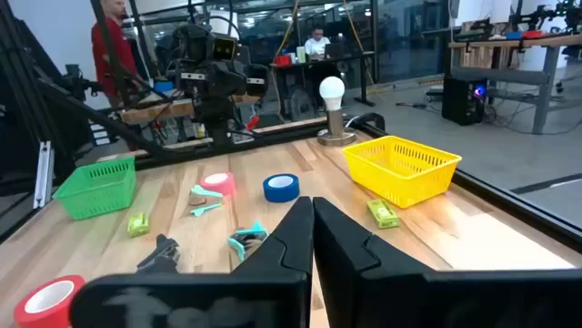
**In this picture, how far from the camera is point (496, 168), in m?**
2.160 meters

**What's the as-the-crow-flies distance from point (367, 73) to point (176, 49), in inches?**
165.2 inches

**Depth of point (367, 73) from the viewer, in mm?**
4350 millimeters

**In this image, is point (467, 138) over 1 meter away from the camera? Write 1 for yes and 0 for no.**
1

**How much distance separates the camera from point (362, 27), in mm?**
4016 millimeters

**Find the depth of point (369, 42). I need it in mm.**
4107 millimeters

